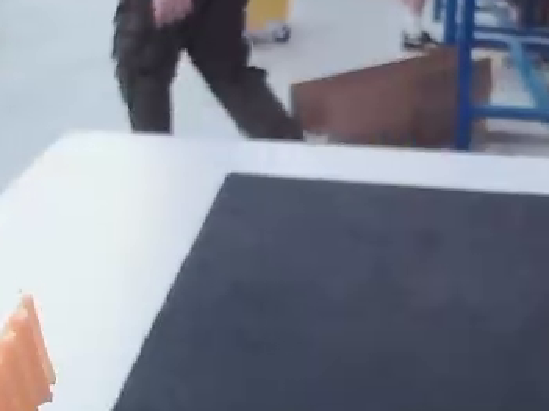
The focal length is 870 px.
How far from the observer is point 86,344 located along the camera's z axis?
676mm

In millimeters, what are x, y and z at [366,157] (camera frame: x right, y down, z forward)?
(116, -61, 1086)

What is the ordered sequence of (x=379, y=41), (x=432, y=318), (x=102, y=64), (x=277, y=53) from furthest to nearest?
1. (x=379, y=41)
2. (x=277, y=53)
3. (x=102, y=64)
4. (x=432, y=318)

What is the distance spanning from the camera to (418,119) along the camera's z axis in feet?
10.279

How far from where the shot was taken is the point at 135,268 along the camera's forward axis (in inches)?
31.42

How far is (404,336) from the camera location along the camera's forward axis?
68.6 cm

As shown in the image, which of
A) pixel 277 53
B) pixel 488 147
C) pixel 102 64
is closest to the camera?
pixel 488 147

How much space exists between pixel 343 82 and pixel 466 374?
2287mm

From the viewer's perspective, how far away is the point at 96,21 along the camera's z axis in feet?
17.931

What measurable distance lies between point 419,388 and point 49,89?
3700 millimetres

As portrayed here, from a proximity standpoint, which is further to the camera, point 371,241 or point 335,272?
point 371,241

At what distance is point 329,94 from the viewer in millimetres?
2826

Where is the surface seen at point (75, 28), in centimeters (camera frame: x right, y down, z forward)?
(-129.2, -110.8, 526.4)

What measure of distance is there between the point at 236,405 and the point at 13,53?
4.495 meters

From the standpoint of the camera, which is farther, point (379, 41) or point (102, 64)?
point (379, 41)

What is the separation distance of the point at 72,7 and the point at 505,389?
19.221 ft

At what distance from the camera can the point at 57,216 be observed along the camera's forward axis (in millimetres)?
902

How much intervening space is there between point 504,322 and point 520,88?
3.324m

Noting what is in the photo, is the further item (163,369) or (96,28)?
(96,28)

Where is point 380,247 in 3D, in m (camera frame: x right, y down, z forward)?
(0.103, 0.041, 0.841)

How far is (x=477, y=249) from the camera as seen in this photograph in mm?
838

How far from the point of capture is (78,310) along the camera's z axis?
0.723 metres

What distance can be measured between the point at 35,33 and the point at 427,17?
254.1 cm
